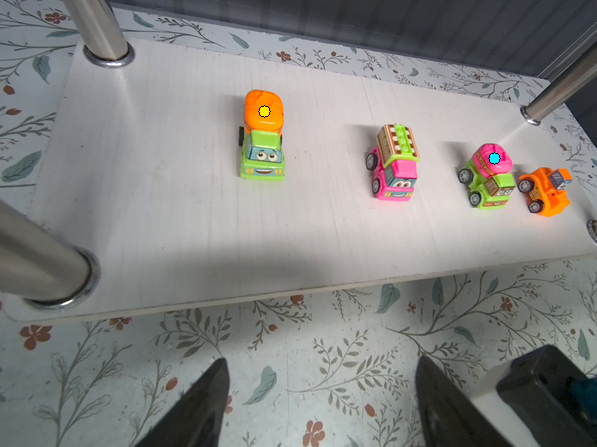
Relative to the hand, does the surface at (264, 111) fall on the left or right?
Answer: left
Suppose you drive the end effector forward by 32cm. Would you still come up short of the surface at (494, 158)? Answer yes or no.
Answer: no
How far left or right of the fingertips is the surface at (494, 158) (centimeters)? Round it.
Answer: 15cm to the right
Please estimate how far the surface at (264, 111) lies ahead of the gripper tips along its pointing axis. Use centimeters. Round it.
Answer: 11cm
